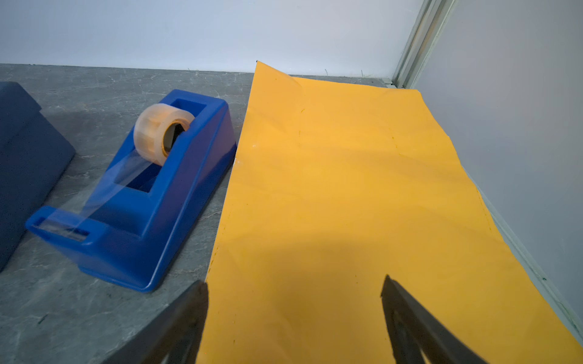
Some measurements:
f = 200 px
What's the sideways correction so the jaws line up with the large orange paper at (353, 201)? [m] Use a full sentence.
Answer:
The arm's lateral step to align the jaws with the large orange paper at (353, 201) is 0.063 m right.
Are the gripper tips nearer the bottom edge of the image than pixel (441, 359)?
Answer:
No.
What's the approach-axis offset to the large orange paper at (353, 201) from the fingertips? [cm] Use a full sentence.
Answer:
The remaining forward travel before the fingers are even with the large orange paper at (353, 201) is 11.6 cm.
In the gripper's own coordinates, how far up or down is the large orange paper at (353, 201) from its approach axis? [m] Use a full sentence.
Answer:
The up/down move of the end effector in its own frame that lines it up with the large orange paper at (353, 201) is 0.031 m down.
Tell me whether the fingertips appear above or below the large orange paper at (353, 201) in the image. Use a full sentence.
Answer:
In the image, the fingertips are below the large orange paper at (353, 201).
